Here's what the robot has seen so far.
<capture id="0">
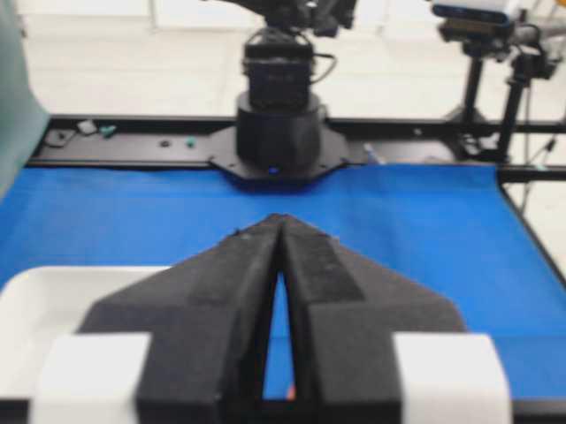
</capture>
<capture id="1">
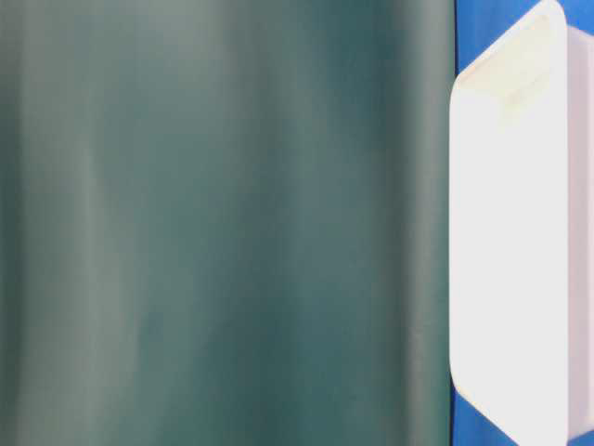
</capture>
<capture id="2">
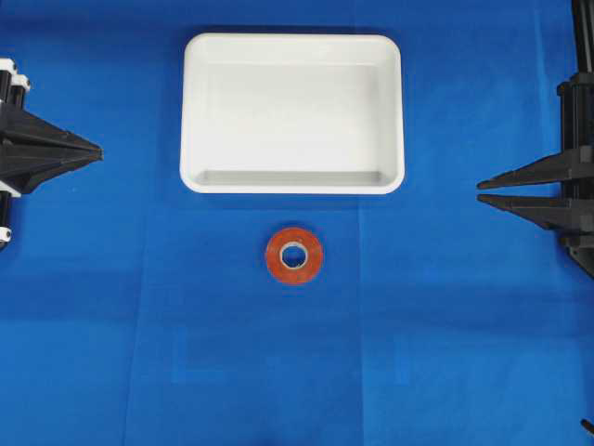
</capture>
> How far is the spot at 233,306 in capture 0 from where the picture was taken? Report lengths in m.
0.090 metres
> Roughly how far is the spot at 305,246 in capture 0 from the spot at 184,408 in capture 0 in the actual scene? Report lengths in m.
0.061 metres
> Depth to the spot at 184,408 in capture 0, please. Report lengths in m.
0.071 metres
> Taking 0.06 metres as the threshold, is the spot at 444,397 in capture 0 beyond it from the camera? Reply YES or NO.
YES
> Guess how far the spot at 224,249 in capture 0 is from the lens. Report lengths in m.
0.126 metres
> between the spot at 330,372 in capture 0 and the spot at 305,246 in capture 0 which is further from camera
the spot at 305,246 in capture 0
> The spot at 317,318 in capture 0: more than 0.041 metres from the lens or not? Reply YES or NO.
YES
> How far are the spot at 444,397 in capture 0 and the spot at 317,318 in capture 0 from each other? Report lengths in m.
0.021 metres
